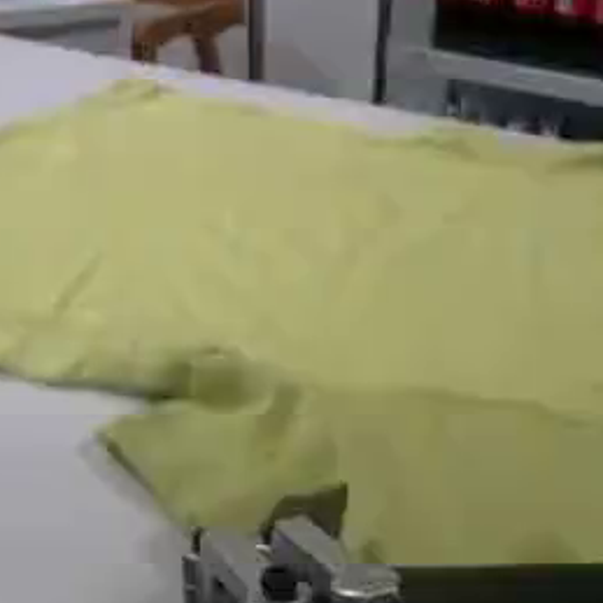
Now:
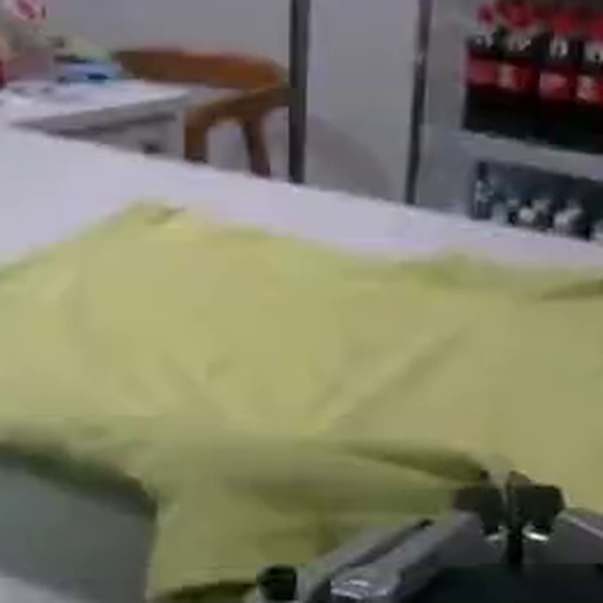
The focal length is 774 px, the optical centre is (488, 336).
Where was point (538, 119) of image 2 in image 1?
[513, 35]
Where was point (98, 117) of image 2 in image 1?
[33, 17]
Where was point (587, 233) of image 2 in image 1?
hidden
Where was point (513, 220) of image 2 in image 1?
hidden
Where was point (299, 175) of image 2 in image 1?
hidden
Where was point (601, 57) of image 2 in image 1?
out of view
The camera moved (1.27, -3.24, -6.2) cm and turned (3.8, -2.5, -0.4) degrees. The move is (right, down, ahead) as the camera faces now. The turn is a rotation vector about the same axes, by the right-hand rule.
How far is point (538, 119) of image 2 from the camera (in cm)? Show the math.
In image 1: (513, 35)
Lens distortion: small
Corrected for the turn = (513, 35) rotated by (-3.8, 2.5, 0.4) degrees = (548, 92)
Shift in y = 92 − 119 = -27 px
Pixels from centre = 92 − 336 = -244 px
Depth = (focal length × move down − pixels from centre × move ahead) ÷ shift = (774 × (-3.24) − (-244) × (-6.2)) ÷ (-27) = (-2507.76 − 1512.8) ÷ (-27) = -4020.56 ÷ (-27) = 148.9 cm
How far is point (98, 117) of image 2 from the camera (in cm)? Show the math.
In image 1: (33, 17)
Lens distortion: too large to triangulate
Depth by eye ≈ 110.1 cm
